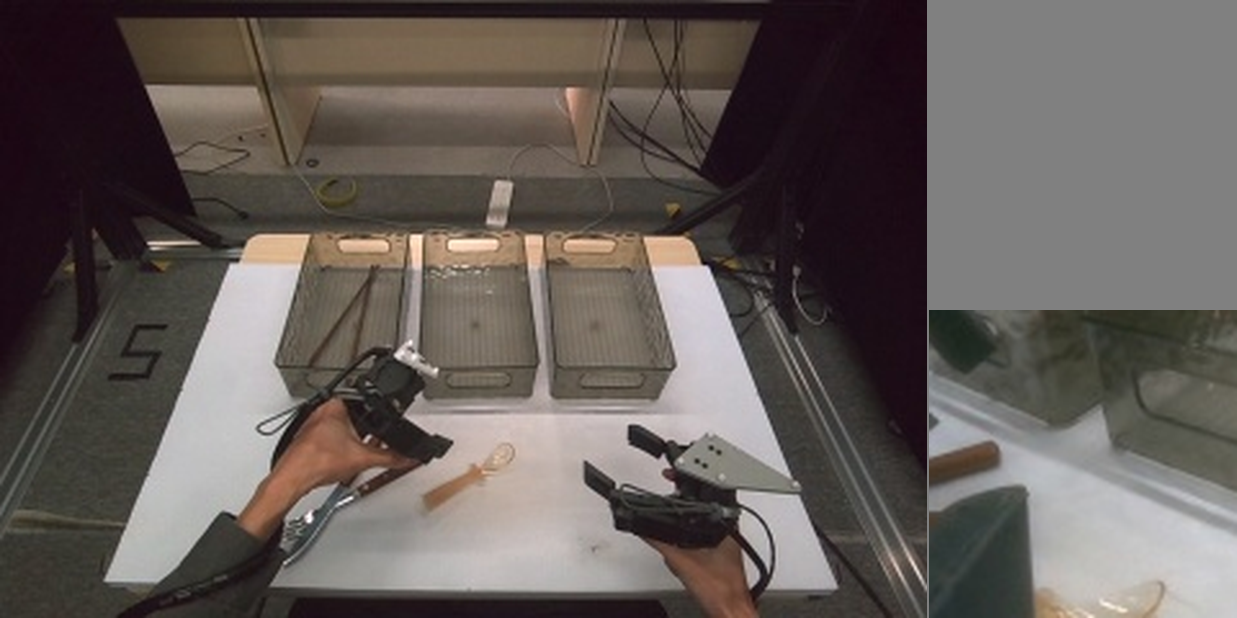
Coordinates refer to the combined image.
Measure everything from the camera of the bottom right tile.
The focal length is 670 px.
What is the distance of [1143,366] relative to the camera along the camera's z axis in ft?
1.03

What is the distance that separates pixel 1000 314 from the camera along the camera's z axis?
1.234ft

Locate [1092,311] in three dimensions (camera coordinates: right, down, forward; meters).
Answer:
(0.006, -0.076, 0.336)

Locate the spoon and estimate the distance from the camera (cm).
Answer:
(1104, 610), 27.1 cm

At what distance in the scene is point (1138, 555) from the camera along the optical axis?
11.53 inches

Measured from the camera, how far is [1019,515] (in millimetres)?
94

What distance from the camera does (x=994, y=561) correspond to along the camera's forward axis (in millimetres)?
86

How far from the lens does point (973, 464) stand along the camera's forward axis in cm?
37.3

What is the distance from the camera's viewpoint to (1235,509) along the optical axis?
304 millimetres

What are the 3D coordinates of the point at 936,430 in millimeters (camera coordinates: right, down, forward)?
(-86, -20, 423)

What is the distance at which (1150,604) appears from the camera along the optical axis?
0.27 meters
